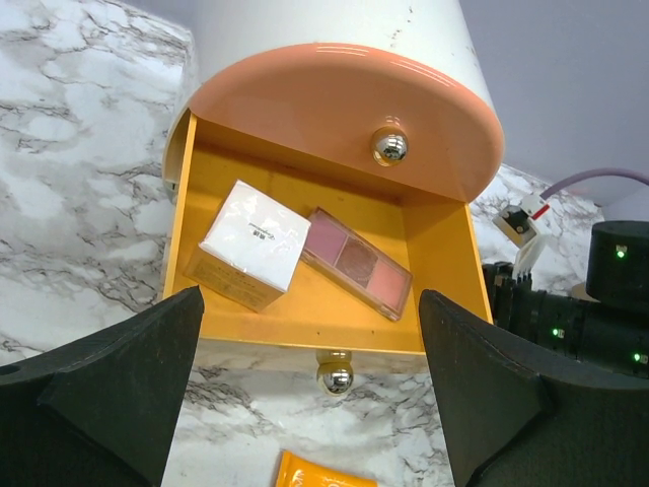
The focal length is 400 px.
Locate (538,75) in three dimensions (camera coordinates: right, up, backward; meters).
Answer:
(0.296, 0.243, -0.552)

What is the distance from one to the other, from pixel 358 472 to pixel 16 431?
362mm

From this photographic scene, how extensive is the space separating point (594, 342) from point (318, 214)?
0.817 feet

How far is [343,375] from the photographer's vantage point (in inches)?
9.37

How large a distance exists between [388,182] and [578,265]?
53.2 centimetres

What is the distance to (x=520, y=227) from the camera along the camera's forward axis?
1.228 ft

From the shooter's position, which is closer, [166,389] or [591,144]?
[166,389]

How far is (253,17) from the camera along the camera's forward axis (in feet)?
0.691

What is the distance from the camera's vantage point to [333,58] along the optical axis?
0.194 m

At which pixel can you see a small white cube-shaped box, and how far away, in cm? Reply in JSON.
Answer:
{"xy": [254, 238], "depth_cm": 24.0}

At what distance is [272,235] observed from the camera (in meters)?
0.247

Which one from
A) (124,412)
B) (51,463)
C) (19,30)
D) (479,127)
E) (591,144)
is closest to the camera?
(51,463)

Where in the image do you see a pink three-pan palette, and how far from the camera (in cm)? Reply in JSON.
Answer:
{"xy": [357, 262], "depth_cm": 32.2}

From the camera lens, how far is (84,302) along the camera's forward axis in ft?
1.023

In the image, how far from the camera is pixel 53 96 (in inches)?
14.26

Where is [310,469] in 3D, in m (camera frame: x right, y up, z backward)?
(-0.015, -0.187, -0.335)

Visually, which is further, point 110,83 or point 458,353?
point 110,83

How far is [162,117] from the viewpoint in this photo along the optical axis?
411 mm

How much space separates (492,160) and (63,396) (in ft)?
0.869
